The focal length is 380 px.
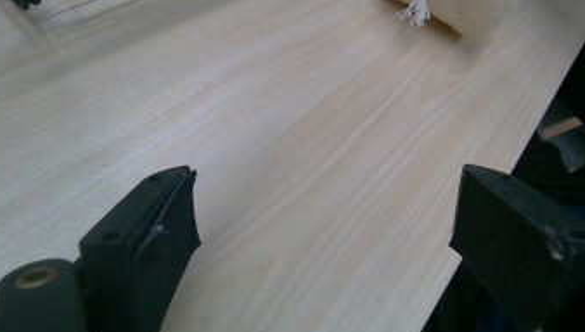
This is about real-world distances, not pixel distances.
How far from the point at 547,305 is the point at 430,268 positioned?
117 millimetres

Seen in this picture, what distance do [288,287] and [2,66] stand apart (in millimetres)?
139

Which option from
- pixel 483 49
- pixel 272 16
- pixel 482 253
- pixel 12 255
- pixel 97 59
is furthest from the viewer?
pixel 483 49

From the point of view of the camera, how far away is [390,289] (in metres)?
0.169

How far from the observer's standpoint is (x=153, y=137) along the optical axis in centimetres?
15.3

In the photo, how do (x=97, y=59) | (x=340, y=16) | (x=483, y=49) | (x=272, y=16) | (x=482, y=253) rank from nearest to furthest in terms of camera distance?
(x=482, y=253)
(x=97, y=59)
(x=272, y=16)
(x=340, y=16)
(x=483, y=49)

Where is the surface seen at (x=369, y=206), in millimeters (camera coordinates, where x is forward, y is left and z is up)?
(182, -37, -20)

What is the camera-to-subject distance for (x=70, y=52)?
5.97 inches

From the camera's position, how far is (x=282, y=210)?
0.164 metres

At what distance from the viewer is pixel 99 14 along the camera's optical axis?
163mm

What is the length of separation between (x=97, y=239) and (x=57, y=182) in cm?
8.4

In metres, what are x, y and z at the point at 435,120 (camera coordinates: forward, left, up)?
(0.226, -0.086, 0.027)

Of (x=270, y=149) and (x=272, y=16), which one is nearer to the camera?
(x=270, y=149)

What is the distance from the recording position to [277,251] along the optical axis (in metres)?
0.156

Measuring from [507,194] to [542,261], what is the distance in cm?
1.6

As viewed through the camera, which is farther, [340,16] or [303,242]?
[340,16]

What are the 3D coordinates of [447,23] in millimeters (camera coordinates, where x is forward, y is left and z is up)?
(250, -103, 95)

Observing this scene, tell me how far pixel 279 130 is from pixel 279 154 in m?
0.013

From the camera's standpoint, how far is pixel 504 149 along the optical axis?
0.242 meters

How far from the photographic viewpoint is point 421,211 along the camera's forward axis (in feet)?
0.637

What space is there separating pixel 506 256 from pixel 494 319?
19.6 cm

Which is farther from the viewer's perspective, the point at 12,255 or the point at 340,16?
the point at 340,16

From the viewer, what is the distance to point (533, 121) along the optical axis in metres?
0.267
